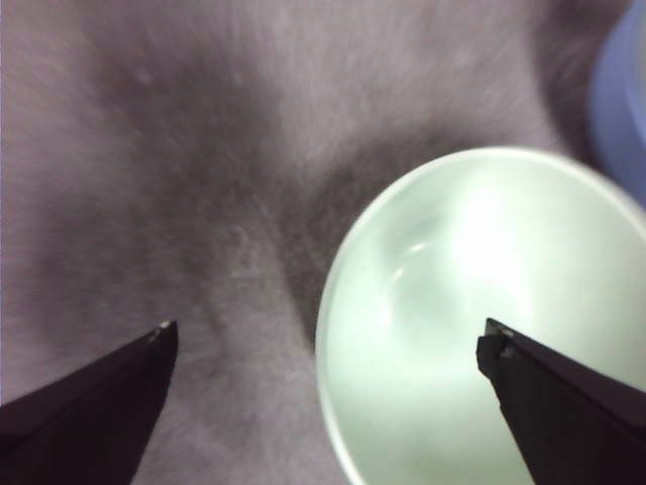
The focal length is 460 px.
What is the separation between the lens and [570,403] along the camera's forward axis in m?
0.093

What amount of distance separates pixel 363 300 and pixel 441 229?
0.046m

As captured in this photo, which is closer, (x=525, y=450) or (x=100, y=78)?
(x=525, y=450)

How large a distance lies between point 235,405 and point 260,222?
0.248 feet

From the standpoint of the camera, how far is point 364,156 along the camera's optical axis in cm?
20.9

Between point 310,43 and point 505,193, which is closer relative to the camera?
point 505,193

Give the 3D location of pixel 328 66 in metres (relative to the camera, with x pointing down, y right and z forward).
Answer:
(-0.082, -0.001, 0.213)

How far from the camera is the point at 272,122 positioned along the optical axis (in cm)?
20.4

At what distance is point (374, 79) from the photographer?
216mm

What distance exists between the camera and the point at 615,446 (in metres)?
0.081

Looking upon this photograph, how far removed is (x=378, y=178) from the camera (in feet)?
0.685

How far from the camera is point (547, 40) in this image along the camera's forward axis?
0.778 feet

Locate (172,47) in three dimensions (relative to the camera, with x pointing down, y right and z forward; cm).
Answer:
(-8.5, -6.9, 20.1)

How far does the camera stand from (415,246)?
0.191m

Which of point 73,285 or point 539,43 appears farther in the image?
point 539,43

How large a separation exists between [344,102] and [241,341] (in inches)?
4.56
